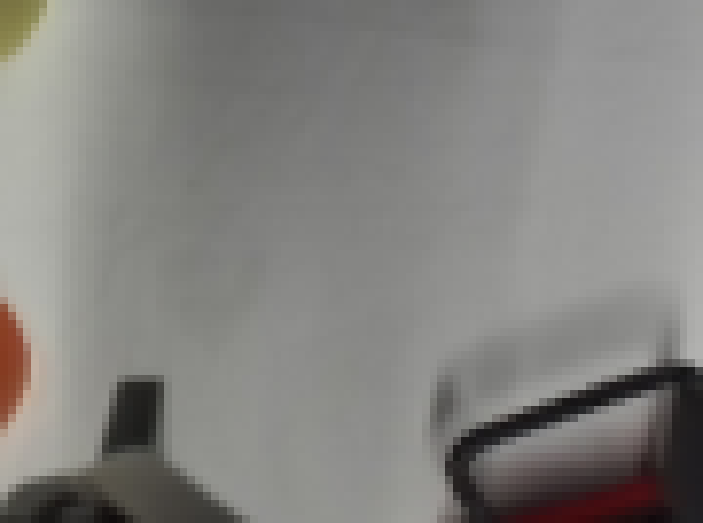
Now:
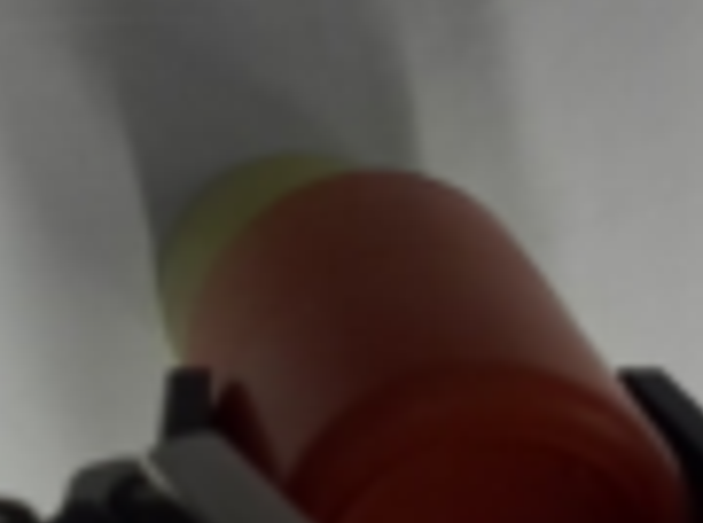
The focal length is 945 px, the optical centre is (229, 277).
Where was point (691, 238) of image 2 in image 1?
[253, 53]
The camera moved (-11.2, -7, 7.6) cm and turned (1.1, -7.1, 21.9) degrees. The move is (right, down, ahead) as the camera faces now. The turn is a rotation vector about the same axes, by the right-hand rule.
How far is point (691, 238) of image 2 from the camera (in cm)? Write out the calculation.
Match in image 1: (253, 53)
Lens distortion: small
With the camera's turn undone = (253, 53) rotated by (-1.1, 7.1, -21.9) degrees = (285, 56)
Parallax in x = 285 − 691 = -406 px
Pixels from centre = 285 − 229 = 56 px
Depth = (focal length × move right − pixels from centre × move ahead) / parallax = (945 × (-11.2) − 56 × 7.6) / (-406) = (-10584 − 425.6) / (-406) = -11009.6 / (-406) = 27.1 cm
